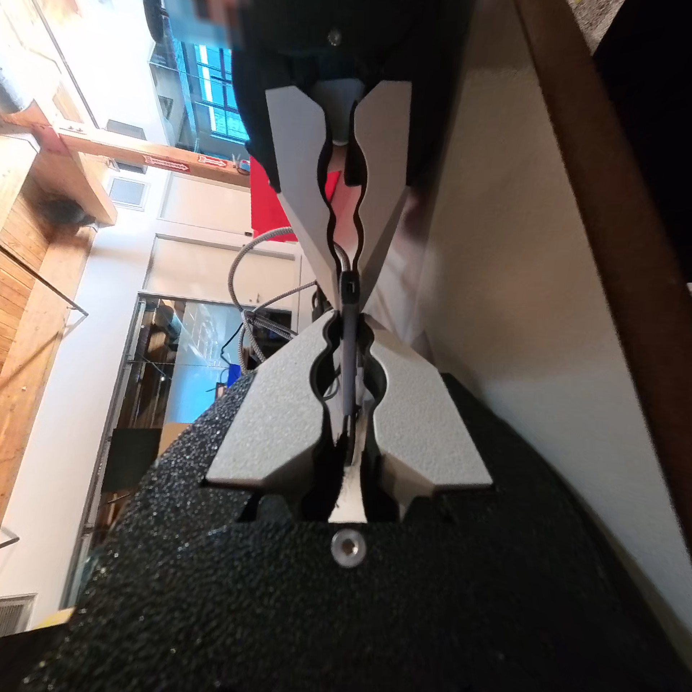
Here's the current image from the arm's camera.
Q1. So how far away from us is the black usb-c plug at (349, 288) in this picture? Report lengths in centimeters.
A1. 12.2 cm

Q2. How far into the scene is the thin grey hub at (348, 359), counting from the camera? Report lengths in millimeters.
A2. 132 mm

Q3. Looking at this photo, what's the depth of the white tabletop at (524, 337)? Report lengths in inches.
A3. 3.3 in

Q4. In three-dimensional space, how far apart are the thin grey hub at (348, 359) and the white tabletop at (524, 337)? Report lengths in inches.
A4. 2.8 in

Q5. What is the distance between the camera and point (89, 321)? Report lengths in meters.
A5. 3.612 m

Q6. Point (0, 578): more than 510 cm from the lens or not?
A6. No

